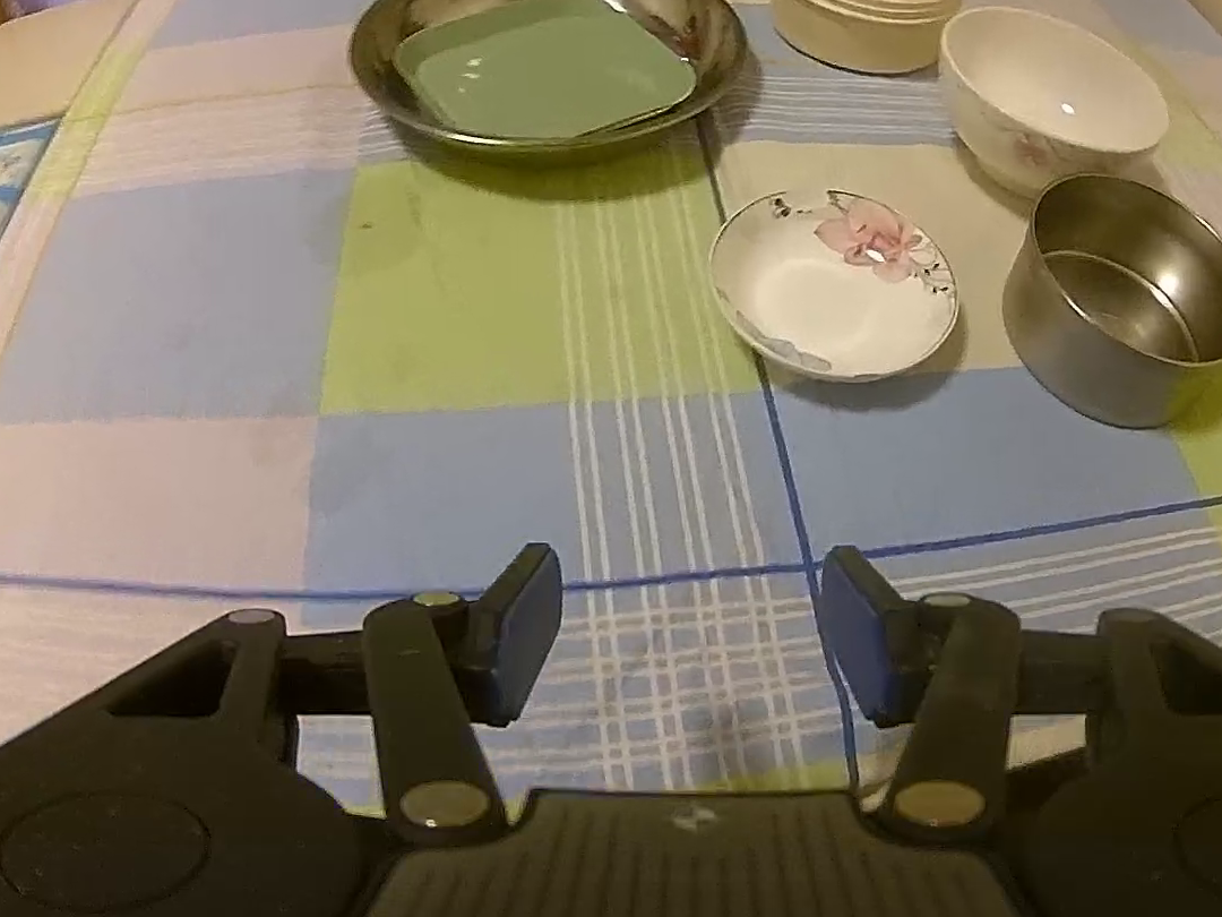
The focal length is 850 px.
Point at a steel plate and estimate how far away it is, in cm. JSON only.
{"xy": [715, 26], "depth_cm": 44.8}
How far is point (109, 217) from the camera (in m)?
0.357
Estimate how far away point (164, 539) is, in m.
0.264
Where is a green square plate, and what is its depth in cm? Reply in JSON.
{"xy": [545, 83], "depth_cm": 43.7}
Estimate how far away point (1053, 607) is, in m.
0.276
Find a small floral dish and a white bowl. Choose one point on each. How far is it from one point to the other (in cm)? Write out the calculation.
Small floral dish: pixel (834, 303), depth ≈ 35.5 cm
White bowl: pixel (1055, 105), depth ≈ 40.9 cm
Offset across the image ≈ 17.4 cm
Depth offset = 40.9 - 35.5 = 5.4 cm
Total distance = sqrt(offset across the image^2 + depth offset^2) = sqrt(17.4^2 + 5.4^2) = 18.2 cm
